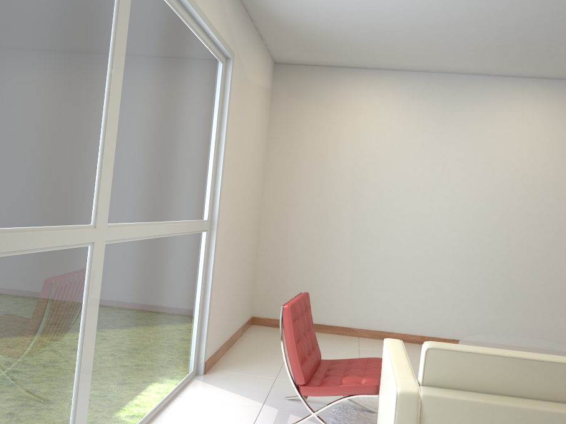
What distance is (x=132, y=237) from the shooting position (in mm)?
3028

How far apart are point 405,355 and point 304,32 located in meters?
3.64

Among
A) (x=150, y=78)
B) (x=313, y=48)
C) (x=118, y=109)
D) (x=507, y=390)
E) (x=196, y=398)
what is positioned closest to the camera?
(x=507, y=390)

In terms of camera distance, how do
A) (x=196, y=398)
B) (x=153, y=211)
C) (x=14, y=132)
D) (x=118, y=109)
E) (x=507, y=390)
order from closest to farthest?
(x=14, y=132) → (x=507, y=390) → (x=118, y=109) → (x=153, y=211) → (x=196, y=398)

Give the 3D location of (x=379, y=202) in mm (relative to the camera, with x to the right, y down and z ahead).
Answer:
(1144, -119, 6520)

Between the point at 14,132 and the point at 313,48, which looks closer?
the point at 14,132

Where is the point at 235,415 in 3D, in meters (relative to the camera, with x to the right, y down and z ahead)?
(-0.32, 1.38, 3.83)

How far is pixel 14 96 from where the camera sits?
1900mm

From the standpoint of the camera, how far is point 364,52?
5.92m

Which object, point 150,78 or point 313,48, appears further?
point 313,48

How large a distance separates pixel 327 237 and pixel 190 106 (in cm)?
320

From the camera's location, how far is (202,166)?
168 inches

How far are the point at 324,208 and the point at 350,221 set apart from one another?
35cm

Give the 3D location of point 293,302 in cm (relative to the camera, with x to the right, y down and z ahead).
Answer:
(7, 60, 371)

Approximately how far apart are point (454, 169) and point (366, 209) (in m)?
1.12

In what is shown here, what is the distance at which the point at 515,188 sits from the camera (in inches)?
249

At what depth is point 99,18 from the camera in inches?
95.7

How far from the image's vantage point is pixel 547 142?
6272 mm

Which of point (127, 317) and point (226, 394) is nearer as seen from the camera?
point (127, 317)

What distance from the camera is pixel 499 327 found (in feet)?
20.8

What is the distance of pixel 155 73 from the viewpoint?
3.14m

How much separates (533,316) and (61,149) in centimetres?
570

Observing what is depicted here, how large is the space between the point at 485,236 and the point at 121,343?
4625 mm
